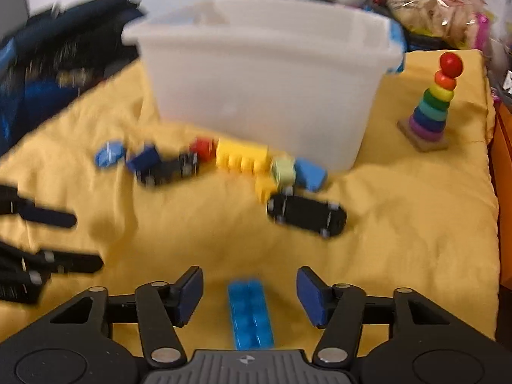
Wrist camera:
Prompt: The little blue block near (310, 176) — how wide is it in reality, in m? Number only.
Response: 0.028

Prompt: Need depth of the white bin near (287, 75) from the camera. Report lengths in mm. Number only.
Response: 206

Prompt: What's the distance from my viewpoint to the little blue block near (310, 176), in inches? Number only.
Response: 9.4

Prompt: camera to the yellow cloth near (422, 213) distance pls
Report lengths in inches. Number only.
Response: 8.8

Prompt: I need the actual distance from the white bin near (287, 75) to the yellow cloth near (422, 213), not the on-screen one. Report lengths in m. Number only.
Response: 0.168

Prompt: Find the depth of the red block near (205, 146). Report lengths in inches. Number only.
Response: 10.4

